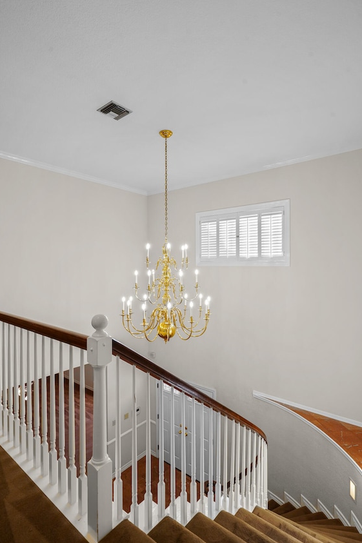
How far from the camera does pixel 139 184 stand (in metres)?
5.17

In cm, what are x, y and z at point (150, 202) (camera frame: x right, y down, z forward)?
(-58, -129, 573)

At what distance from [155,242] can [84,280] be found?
1.54m

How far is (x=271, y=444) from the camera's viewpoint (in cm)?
426

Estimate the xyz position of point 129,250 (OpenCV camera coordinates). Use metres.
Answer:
(-0.92, -0.37, 5.42)

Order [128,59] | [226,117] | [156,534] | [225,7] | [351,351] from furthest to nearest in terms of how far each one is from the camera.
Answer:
[351,351], [226,117], [128,59], [225,7], [156,534]

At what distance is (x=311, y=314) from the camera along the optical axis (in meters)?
3.93

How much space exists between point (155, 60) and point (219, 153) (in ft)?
6.00

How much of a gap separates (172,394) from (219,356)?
9.64 feet

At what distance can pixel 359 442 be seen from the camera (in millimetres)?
3316

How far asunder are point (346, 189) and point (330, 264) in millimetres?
903

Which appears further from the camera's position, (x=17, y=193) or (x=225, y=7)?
(x=17, y=193)

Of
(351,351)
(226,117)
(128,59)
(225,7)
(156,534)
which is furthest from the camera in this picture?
(351,351)

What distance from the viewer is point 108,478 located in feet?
4.56

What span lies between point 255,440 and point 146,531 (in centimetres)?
162

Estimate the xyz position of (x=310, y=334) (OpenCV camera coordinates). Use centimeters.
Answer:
(167, 81, 395)

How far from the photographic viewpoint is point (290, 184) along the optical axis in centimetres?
406

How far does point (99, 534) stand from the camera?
1.34 m

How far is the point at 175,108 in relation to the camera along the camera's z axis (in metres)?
2.73

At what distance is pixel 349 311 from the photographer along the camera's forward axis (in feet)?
11.9

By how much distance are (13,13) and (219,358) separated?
14.8ft

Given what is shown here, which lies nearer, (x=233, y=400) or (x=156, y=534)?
(x=156, y=534)

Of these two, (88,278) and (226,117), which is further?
(88,278)
